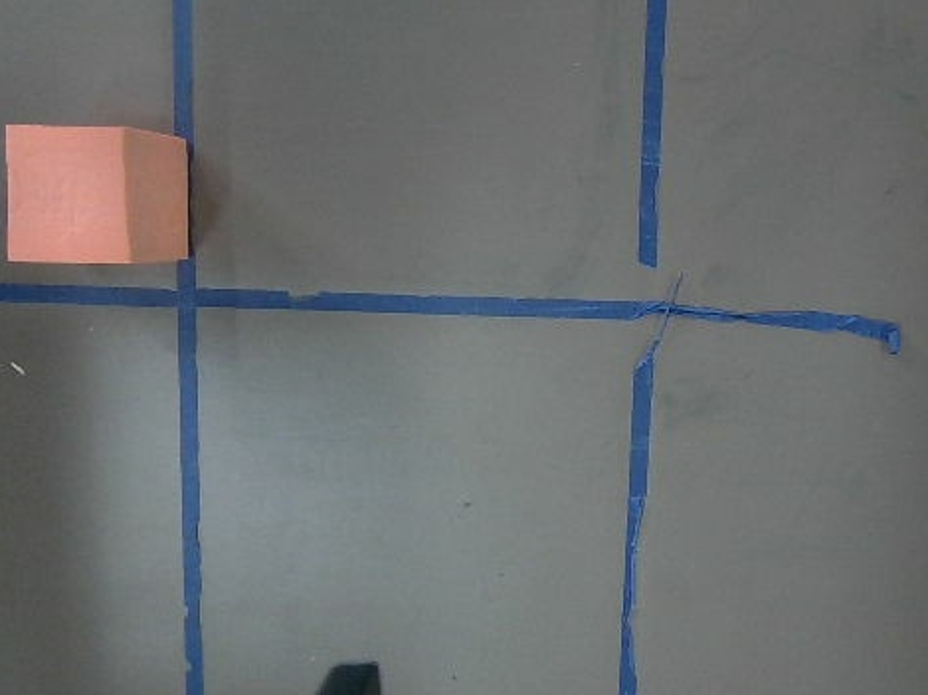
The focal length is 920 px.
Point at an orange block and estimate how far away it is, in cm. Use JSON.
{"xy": [97, 193], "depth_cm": 42.5}
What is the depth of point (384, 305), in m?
0.490
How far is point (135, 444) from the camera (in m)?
0.500
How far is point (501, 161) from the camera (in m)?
0.481
